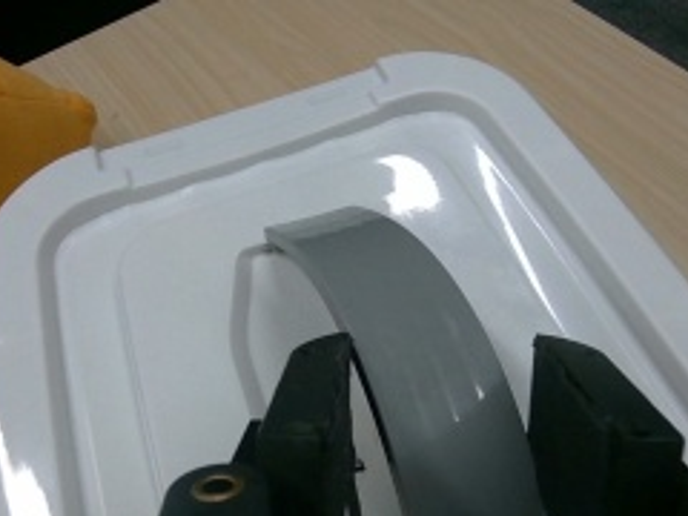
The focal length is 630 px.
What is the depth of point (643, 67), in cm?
39.5
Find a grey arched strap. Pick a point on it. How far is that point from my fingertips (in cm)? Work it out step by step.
Where the fingertips would meet: at (438, 380), depth ≈ 11.2 cm
Grey arched strap: at (451, 422), depth ≈ 9.6 cm
Forward = object depth - fingertip depth = 9.6 - 11.2 = -1.6 cm
Right of the fingertips ≈ 0.1 cm
Down from the fingertips ≈ 0.6 cm
Straight-line distance = √(forward² + right² + down²) = √((-1.6)² + 0.1² + 0.6²) = 1.7 cm
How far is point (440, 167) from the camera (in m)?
0.249
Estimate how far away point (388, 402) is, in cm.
9.7
